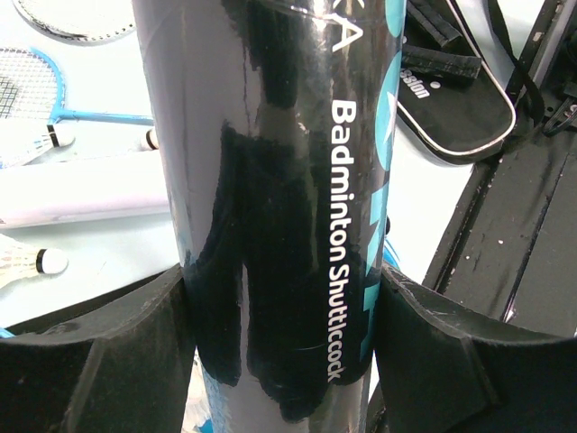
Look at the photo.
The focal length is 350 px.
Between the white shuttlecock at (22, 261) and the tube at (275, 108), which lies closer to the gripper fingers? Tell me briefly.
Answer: closer: the tube
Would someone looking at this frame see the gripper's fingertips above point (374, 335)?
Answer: yes
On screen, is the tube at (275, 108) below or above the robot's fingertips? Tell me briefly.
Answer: In the photo, the tube at (275, 108) is above the robot's fingertips.
